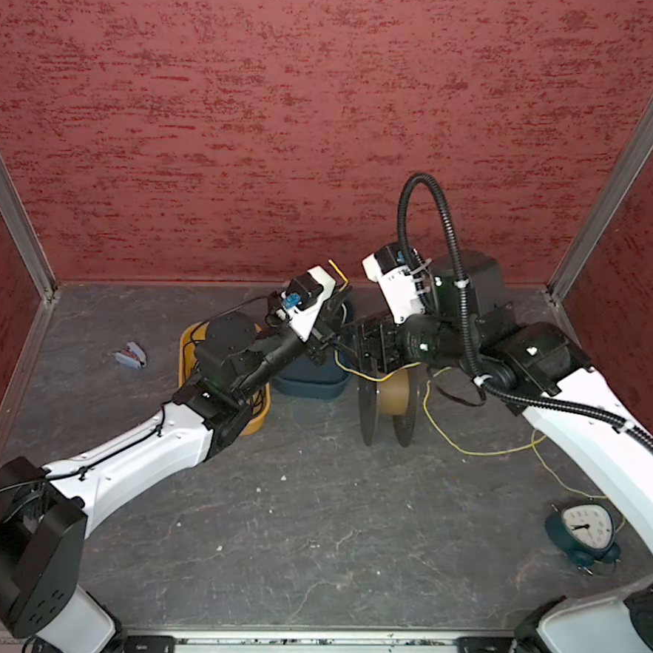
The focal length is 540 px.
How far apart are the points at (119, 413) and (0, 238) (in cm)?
44.0
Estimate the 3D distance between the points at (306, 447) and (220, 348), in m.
0.458
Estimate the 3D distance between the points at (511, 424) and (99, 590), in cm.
77.9
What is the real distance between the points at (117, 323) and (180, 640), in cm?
65.2
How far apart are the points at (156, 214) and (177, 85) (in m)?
0.289
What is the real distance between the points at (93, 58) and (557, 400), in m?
0.848
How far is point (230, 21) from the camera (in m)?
0.823
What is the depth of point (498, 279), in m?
0.526
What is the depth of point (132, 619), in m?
0.802
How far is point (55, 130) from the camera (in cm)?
98.2
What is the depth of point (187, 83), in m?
0.899
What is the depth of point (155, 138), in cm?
98.1
